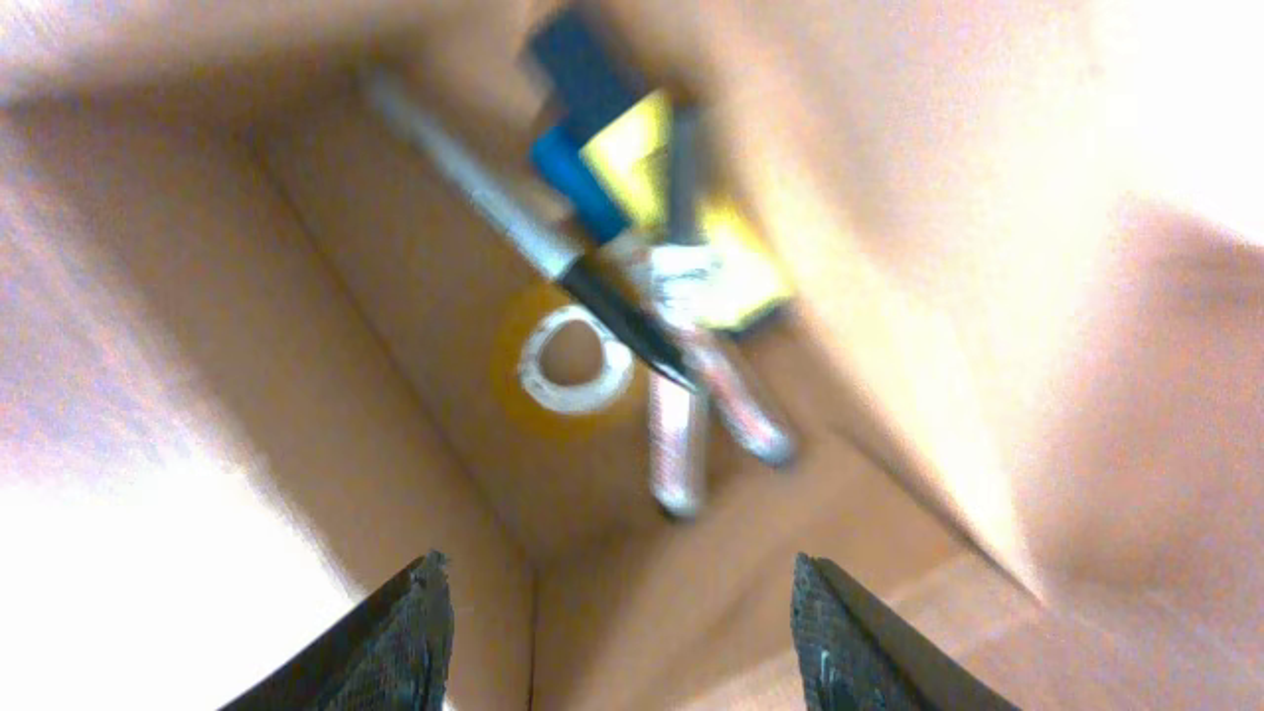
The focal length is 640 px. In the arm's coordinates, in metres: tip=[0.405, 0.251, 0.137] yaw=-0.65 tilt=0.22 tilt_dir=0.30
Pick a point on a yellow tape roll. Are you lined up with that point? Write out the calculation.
Yellow tape roll: at (563, 366)
Going straight down, the gripper lands at: (579, 352)
Gap right in the picture ≈ -0.006 m
Gap up in the picture ≈ -0.004 m
Picture right, in the arm's axes = (cos(yaw), sin(yaw)) = (cos(-0.65), sin(-0.65)) = (0.796, -0.605)
Picture up, in the arm's axes = (-sin(yaw), cos(yaw)) = (0.605, 0.796)
Move = gap right × picture right + gap up × picture up = -0.006 × (0.796, -0.605) + (-0.004) × (0.605, 0.796) = (-0.007, 0.000) m
Target = tip + move = (0.405, 0.251) + (-0.007, 0.000) = (0.398, 0.251) m
Length of the move = √((-0.007)² + 0.000²) = 0.007 m
Lined up (within 0.02 m)? 0.007 < 0.02, so yes
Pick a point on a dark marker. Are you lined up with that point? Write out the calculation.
Dark marker: at (518, 224)
Going straight down, the gripper lands at: (579, 352)
Gap right in the picture ≈ -0.020 m
Gap up in the picture ≈ 0.046 m
Picture right, in the arm's axes = (cos(yaw), sin(yaw)) = (cos(-0.65), sin(-0.65)) = (0.796, -0.605)
Picture up, in the arm's axes = (-sin(yaw), cos(yaw)) = (0.605, 0.796)
Move = gap right × picture right + gap up × picture up = -0.020 × (0.796, -0.605) + 0.046 × (0.605, 0.796) = (0.012, 0.049) m
Target = tip + move = (0.405, 0.251) + (0.012, 0.049) = (0.417, 0.300) m
Length of the move = √(0.012² + 0.049²) = 0.050 m
Lined up (within 0.02 m)? 0.050 ≥ 0.02, so no
